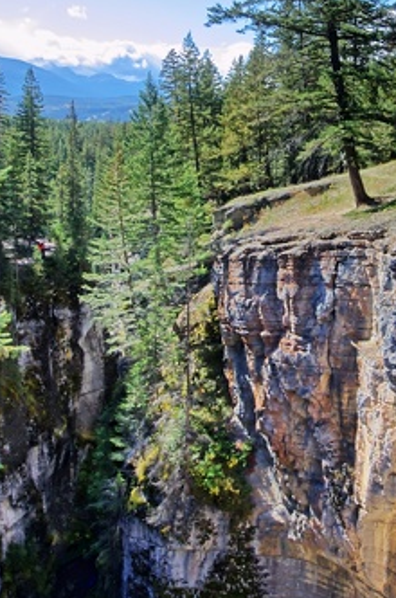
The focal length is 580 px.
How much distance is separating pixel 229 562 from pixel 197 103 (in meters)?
25.4

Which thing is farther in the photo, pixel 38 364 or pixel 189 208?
pixel 38 364

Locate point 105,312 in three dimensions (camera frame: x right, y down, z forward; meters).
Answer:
(-4.13, 0.38, 28.54)

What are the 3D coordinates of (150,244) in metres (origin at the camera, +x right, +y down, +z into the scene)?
(-2.18, -2.84, 28.69)

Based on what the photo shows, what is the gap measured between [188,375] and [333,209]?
873 cm

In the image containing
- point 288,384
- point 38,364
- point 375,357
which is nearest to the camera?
point 375,357

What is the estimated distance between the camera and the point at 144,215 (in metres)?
29.3

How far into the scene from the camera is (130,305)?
1213 inches

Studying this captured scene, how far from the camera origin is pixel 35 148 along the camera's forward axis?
45331mm

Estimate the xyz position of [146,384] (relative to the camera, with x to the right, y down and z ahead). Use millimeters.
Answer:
(-1927, 3284, 25473)

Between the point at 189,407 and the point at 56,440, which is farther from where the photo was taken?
the point at 56,440

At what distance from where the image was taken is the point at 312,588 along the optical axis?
20.5 meters

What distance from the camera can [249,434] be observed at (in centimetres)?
2179

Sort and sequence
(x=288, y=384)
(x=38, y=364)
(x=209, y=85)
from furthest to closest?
(x=209, y=85), (x=38, y=364), (x=288, y=384)

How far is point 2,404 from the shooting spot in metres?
28.7

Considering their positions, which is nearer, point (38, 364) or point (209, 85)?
point (38, 364)

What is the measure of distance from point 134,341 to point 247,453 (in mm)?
6899

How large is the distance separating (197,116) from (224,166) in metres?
4.35

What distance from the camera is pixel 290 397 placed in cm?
1812

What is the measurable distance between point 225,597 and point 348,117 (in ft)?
55.7

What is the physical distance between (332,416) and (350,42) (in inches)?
434

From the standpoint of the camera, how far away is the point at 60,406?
33.3 metres

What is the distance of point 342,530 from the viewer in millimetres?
17603
